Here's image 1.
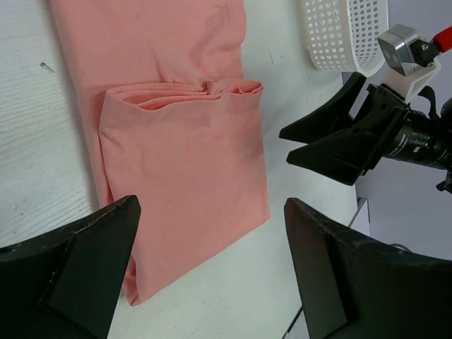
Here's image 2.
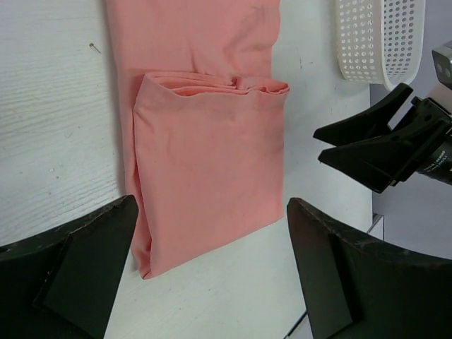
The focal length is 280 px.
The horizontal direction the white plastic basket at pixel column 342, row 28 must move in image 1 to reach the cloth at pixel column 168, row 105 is left.
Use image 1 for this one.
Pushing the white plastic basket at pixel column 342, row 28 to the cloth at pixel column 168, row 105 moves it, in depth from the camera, closer
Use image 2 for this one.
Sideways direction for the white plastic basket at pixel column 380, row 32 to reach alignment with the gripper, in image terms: left.
